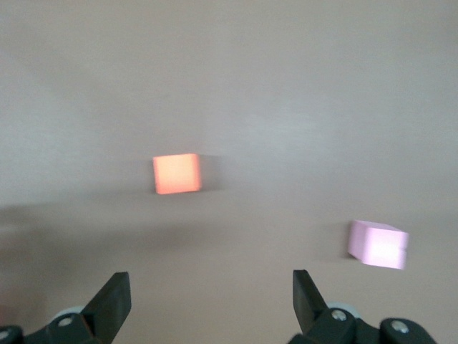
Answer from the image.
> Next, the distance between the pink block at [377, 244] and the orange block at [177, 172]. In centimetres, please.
34.3
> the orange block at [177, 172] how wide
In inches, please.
2.8
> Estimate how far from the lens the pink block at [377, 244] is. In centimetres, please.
44.6
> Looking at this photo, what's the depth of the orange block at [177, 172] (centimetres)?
43.9
